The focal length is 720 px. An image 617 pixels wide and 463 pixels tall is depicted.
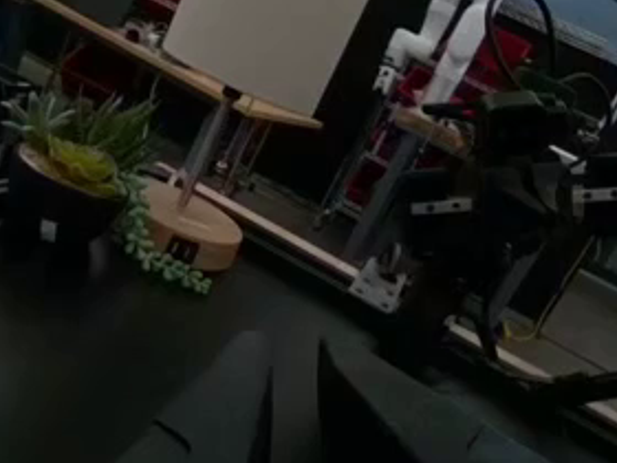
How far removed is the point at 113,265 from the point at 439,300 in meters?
0.355

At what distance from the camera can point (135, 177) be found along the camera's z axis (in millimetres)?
604

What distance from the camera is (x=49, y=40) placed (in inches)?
129.00

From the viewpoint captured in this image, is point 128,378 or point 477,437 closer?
point 477,437

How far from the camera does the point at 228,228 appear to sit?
28.67 inches

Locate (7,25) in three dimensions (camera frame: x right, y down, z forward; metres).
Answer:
(-1.425, -0.977, 3.244)

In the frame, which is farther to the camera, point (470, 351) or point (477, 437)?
point (470, 351)

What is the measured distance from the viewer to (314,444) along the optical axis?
19.20 inches

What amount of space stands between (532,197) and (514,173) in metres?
0.026

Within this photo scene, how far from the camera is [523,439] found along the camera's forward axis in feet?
2.218

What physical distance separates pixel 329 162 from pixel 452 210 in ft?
10.611

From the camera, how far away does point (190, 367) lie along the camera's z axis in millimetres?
502

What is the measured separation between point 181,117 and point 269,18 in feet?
9.304

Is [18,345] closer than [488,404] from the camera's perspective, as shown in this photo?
Yes

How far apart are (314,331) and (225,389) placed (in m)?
0.596

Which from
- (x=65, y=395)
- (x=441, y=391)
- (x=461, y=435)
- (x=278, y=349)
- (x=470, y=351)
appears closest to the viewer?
(x=461, y=435)

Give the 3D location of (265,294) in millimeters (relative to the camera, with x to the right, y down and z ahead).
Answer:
(-44, 62, 706)

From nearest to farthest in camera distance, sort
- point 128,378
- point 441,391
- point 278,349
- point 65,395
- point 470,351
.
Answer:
1. point 65,395
2. point 128,378
3. point 278,349
4. point 441,391
5. point 470,351

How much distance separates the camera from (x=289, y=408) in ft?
1.694

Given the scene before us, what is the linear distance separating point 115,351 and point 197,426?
16.63 inches

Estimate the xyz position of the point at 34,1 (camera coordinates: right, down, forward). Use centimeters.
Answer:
(-116.2, -97.5, 291.2)

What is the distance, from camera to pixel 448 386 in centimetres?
70.5

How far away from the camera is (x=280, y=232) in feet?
2.902
